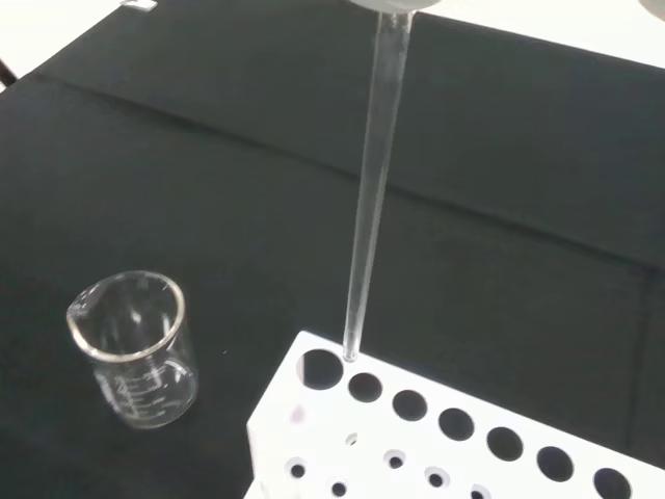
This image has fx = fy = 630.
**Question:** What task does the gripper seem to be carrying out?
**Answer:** It seems to be moving a thin clear rod or tube near a white rack with holes.

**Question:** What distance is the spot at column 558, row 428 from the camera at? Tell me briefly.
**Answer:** It's roughly 47.3 cm from the lens.

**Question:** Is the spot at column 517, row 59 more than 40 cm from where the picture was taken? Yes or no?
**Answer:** Yes.

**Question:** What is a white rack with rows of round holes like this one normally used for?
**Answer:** Holding test tubes upright

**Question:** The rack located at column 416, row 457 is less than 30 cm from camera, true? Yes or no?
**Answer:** No.

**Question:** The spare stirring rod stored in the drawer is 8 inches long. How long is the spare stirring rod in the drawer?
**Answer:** 8 inches

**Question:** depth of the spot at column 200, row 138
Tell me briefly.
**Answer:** Depth: 68.0 cm.

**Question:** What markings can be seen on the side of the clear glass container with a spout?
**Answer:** White graduation lines

